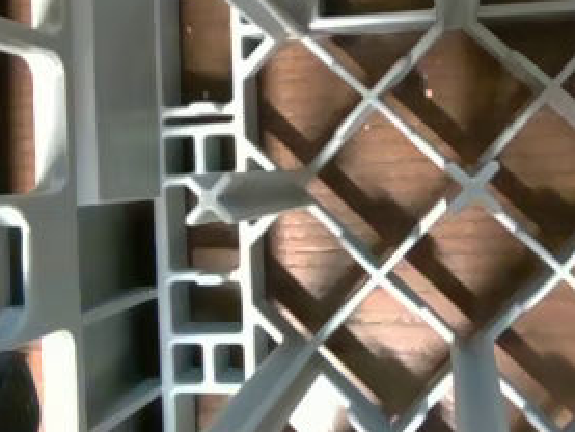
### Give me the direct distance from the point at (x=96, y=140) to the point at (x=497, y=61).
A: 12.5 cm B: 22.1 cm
A

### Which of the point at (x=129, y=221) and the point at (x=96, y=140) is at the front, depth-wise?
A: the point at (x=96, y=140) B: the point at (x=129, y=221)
A

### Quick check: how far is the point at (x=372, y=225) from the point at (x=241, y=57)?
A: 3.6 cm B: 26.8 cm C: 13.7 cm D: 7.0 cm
D

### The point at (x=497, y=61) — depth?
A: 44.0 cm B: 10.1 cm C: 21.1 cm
C

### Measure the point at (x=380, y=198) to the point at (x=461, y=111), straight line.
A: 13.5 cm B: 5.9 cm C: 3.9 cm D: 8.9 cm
C

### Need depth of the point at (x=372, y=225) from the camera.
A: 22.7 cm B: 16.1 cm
A

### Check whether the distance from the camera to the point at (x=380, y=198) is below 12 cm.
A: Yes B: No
B

